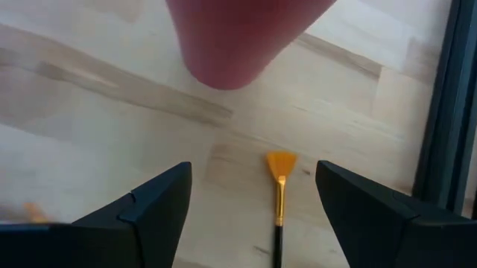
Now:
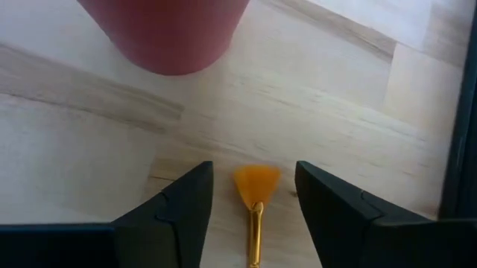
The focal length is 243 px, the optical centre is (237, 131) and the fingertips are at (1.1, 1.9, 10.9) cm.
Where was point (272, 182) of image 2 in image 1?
[292, 163]
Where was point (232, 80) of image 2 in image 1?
[265, 93]
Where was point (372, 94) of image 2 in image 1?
[363, 104]
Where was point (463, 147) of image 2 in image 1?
[430, 144]
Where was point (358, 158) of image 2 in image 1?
[353, 148]
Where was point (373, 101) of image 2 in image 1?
[364, 109]
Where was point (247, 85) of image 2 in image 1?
[276, 97]
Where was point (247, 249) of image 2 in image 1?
[275, 208]
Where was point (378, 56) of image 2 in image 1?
[368, 76]
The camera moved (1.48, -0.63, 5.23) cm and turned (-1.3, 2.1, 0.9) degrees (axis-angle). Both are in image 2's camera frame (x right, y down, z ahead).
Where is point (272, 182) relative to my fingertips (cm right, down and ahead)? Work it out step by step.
Same point in image 1: (292, 163)
Lens distortion: small
With the camera's turn undone = (292, 163) rotated by (1.3, -2.1, -0.9) degrees = (283, 156)
Parallax in y = 156 - 182 = -26 px
Pixels from centre = 156 - 131 = 25 px
Depth = (focal length * move down - pixels from centre * move ahead) / parallax = (243 * (-0.63) - 25 * 5.23) / (-26) = (-153.09 - 130.75) / (-26) = -283.84 / (-26) = 10.9 cm
Right of the camera = (x - centre x) * depth / focal length = (272 - 237) * 10.9 / 243 = 1.6 cm
Down from the camera = (y - centre y) * depth / focal length = (182 - 131) * 10.9 / 243 = 2.3 cm
Offset = (right, down, depth) - fingertips = (1.6, 2.3, 10.9) - (1.1, 1.9, 10.9) = (0.5, 0.4, 0.0) cm
Between the fingers? yes
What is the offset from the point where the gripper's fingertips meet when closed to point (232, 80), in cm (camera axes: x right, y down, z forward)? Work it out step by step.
Same point in image 1: (265, 93)
Lens distortion: small
With the camera's turn undone = (265, 93) rotated by (1.3, -2.1, -0.9) degrees = (255, 87)
Parallax in x = 255 - 232 = 23 px
Pixels from centre = 255 - 237 = 18 px
Depth = (focal length * move right - pixels from centre * move ahead) / parallax = (243 * 1.48 - 18 * 5.23) / 23 = (359.64 - 94.14) / 23 = 265.5 / 23 = 11.5 cm
Right of the camera = (x - centre x) * depth / focal length = (232 - 237) * 11.5 / 243 = -0.2 cm
Down from the camera = (y - centre y) * depth / focal length = (80 - 131) * 11.5 / 243 = -2.4 cm
Offset = (right, down, depth) - fingertips = (-0.2, -2.4, 11.5) - (1.1, 1.9, 10.9) = (-1.3, -4.3, 0.6) cm
Between the fingers? no
